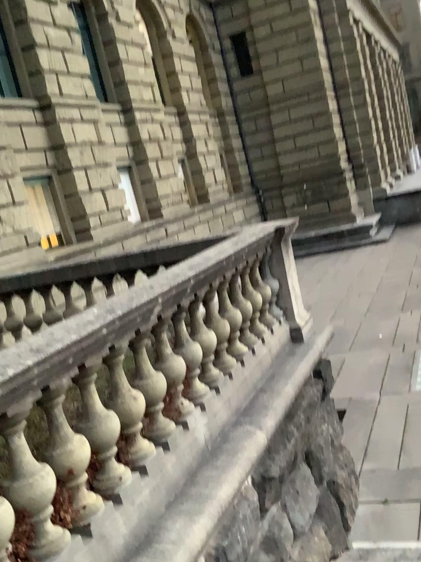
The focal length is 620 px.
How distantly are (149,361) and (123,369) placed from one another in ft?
0.96

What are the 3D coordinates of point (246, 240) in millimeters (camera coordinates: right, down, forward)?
(275, -308, 4746)

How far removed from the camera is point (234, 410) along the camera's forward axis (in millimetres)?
4151

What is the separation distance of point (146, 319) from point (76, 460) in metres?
0.90

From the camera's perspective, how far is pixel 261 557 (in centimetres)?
364

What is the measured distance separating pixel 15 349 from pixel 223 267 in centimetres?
212

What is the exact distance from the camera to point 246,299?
487cm

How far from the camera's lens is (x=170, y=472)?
3304 mm

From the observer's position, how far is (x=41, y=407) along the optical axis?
8.57 feet

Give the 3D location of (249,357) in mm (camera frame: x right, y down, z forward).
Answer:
(296, 584, 4717)

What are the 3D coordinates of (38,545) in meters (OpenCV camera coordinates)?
(-0.67, 1.04, 2.47)

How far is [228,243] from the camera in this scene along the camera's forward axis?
459 centimetres

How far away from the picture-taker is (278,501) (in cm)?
402

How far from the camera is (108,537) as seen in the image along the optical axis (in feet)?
9.02

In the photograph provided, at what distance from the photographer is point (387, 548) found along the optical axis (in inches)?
184
